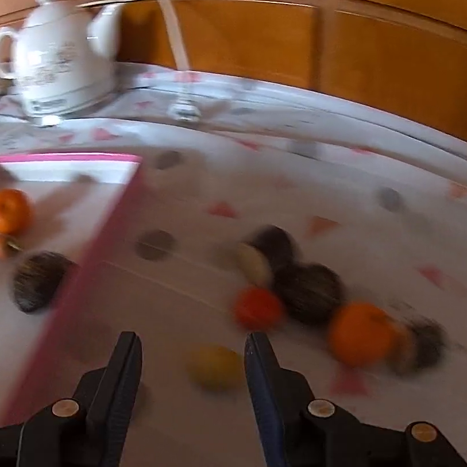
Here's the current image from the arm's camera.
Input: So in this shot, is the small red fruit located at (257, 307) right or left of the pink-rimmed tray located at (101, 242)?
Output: right
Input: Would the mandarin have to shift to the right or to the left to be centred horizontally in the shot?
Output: left
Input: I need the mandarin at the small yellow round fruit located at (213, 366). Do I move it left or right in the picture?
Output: left
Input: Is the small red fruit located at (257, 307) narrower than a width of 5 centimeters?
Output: yes
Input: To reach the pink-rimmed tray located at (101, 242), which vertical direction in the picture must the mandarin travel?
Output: up
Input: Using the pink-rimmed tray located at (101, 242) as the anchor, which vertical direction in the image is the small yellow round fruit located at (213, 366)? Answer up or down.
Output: down
